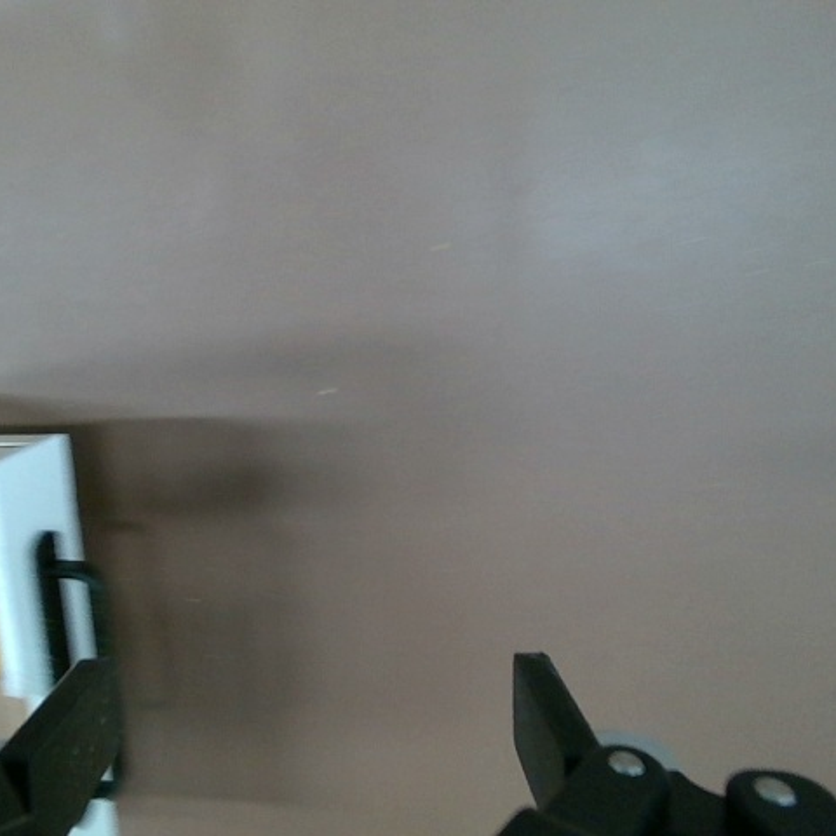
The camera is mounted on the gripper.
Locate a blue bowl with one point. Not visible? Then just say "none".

none

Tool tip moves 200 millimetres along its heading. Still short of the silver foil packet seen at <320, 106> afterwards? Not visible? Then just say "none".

none

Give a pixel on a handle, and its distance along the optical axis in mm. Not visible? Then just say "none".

<53, 600>, 424 millimetres

